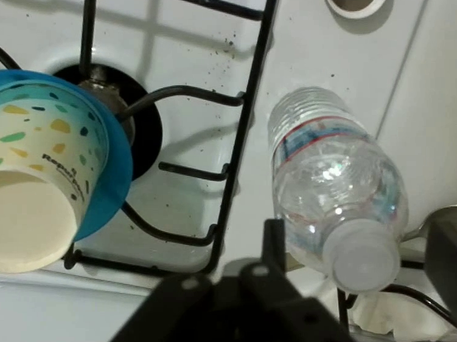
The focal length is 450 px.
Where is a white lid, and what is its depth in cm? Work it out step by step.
Location: (360, 255)
Edges: (345, 222), (379, 290)
Span in the image = sqrt((379 - 345)^2 + (290 - 222)^2) = 76 px
Physical span: about 2.9 cm
Depth = focal length * physical span / span in the image = 450 * 2.9 / 76 = 17.2 cm
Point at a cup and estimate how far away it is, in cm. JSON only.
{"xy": [33, 156], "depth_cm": 21.9}
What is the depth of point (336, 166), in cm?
20.2
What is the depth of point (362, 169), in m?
0.197
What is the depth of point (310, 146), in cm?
21.8
